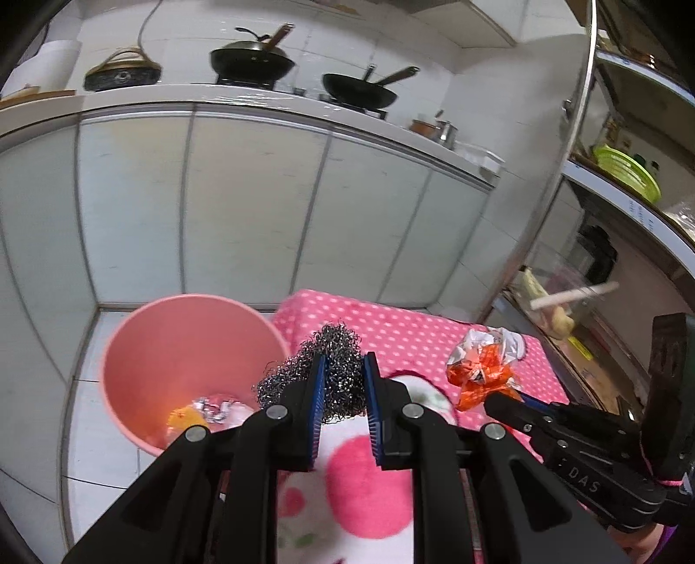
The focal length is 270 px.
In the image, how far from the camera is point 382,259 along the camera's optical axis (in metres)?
1.039

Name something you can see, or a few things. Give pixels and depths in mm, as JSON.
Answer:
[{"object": "steel wool scrubber", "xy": [332, 367], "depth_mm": 128}]

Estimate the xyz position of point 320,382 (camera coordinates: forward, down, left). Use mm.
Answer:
(100, 34, 10)

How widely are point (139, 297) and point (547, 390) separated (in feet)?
3.859

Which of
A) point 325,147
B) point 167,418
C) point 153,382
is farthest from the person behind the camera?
point 325,147

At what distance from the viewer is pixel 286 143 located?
2.103ft

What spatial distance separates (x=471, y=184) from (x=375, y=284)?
1.939 feet

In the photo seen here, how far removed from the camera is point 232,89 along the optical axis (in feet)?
1.572

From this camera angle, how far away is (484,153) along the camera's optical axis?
840 millimetres

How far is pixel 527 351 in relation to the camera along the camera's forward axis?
1.474 ft

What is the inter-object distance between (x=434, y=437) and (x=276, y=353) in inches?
10.20

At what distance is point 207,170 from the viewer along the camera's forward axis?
1.979 ft

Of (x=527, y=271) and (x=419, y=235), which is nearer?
(x=527, y=271)

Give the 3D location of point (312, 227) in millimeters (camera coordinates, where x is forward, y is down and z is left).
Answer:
(845, -215, 105)

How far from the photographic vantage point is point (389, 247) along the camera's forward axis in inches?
39.84

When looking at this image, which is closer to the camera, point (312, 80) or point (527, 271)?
point (527, 271)

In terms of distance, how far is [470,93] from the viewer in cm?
99.7

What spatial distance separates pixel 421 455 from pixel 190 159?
0.779 m
